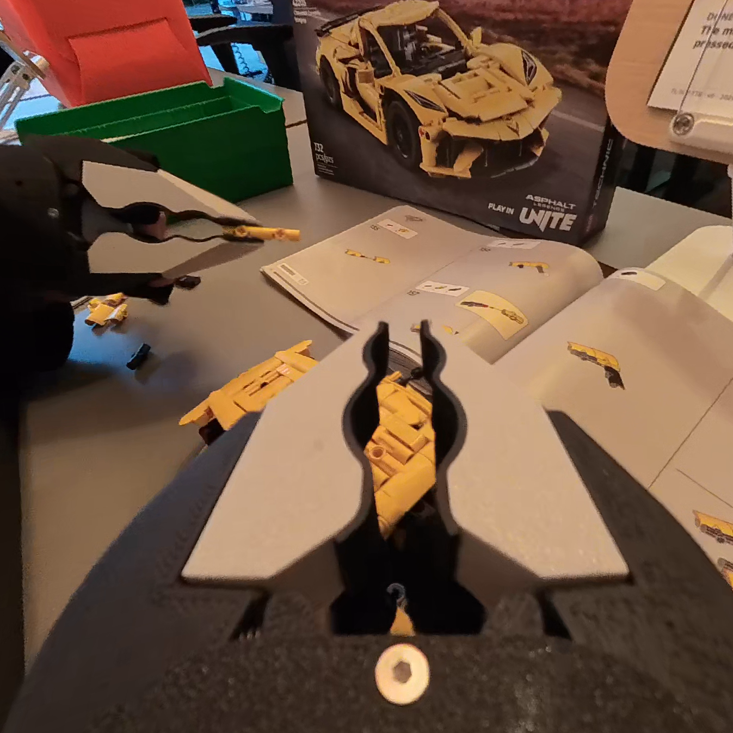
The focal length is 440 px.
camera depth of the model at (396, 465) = 18.8 cm.
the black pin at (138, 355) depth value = 37.0 cm.
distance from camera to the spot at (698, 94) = 25.0 cm.
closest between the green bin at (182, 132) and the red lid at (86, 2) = The green bin.
